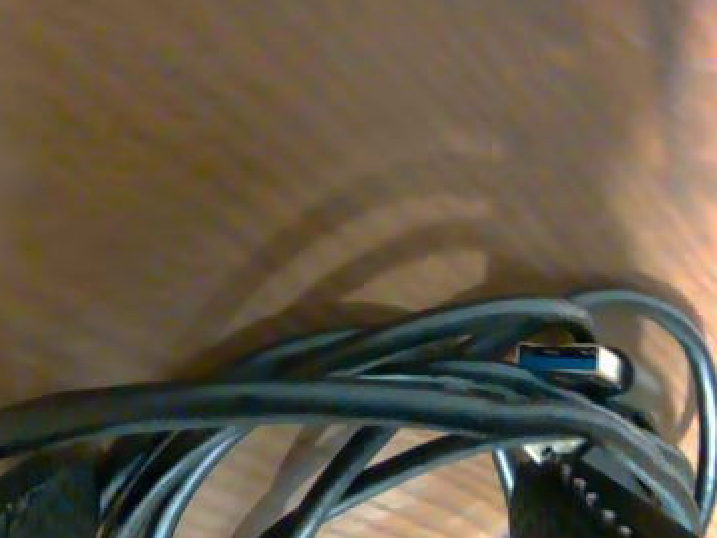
<question>Which is the closer of the two, pixel (61, 520) or the blue-tipped plug located at (565, 360)?</question>
<answer>pixel (61, 520)</answer>
<question>Which one is farther, camera-wise: pixel (479, 175) or pixel (171, 75)?</question>
<answer>pixel (479, 175)</answer>
<question>Estimate how far from the lens pixel (533, 508) is. Give it in mm.</question>
<answer>100 mm</answer>
<question>Pixel (577, 512) — depth? Give it in mm.</question>
<answer>86 mm</answer>
<question>Is pixel (366, 490) at a shallower depth than pixel (402, 7)? Reply YES or NO.</question>
<answer>NO</answer>
<question>Distance of the blue-tipped plug located at (565, 360) relative to pixel (366, 490)? Give it in mm.</question>
<answer>43 mm</answer>
